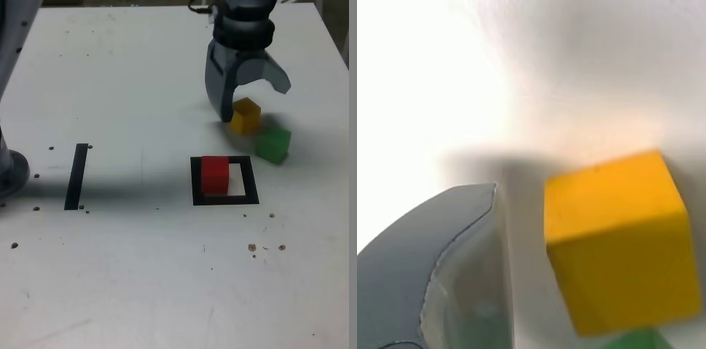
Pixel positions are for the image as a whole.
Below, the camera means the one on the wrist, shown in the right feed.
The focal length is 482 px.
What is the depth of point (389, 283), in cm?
8.7
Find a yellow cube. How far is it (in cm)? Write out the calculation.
Position in the image: (621, 241)
Opposite edges: (552, 264), (691, 228)
Apparent size = sqrt((691 - 552)**2 + (264 - 228)**2) = 144 px
Actual size ~ 3.8 cm
Distance = focal length * actual size / apparent size = 482 * 3.8 / 144 = 12.7 cm
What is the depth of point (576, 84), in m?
0.151
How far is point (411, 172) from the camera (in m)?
0.173
